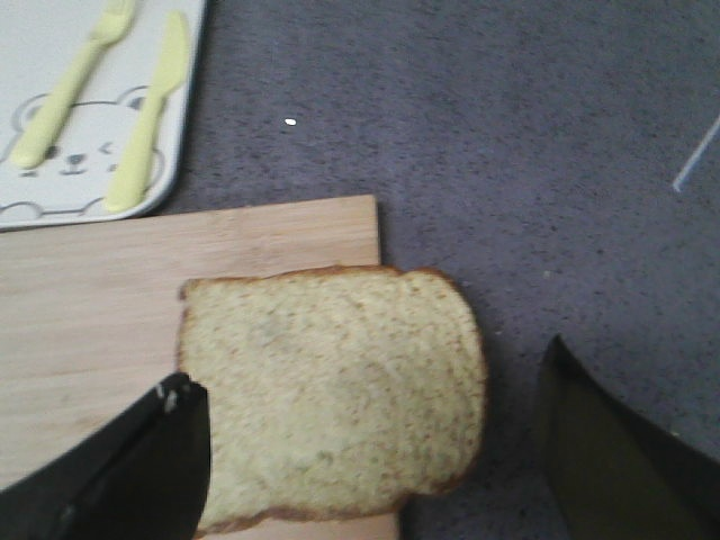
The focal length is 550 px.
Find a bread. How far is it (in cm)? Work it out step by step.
Pixel: (343, 376)
Opposite edges: (321, 269), (349, 516)
Size in pixels = √((349 - 321)² + (516 - 269)²) = 249 px
Physical size ≈ 11.5 cm
Distance from the camera = focal length · physical size / size in pixels = 550 · 11.5 / 249 = 25.4 cm
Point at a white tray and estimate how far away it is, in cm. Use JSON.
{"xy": [43, 33], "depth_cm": 41.9}
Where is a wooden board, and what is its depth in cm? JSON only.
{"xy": [91, 304], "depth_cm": 29.9}
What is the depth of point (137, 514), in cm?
8.5
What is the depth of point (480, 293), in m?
0.30
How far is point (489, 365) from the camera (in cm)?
28.6
